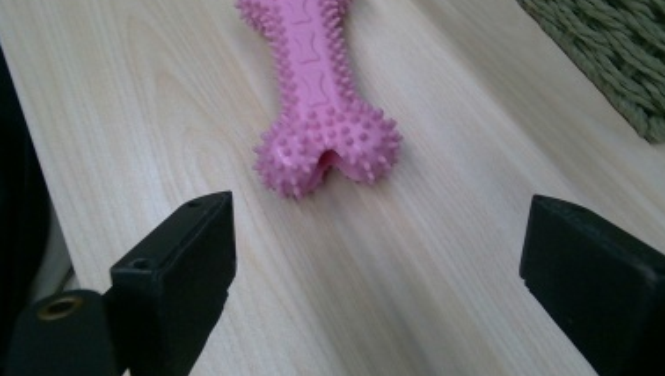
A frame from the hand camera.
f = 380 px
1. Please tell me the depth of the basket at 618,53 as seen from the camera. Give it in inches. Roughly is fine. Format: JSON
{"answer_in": 6}
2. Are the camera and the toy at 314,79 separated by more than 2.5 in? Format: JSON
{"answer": true}
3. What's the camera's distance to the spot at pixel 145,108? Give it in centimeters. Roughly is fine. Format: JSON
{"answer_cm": 19}
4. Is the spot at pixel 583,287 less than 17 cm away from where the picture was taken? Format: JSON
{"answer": true}
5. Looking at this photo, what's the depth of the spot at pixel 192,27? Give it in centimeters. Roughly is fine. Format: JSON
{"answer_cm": 20}
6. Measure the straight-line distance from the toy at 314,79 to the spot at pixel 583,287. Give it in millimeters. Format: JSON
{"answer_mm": 116}
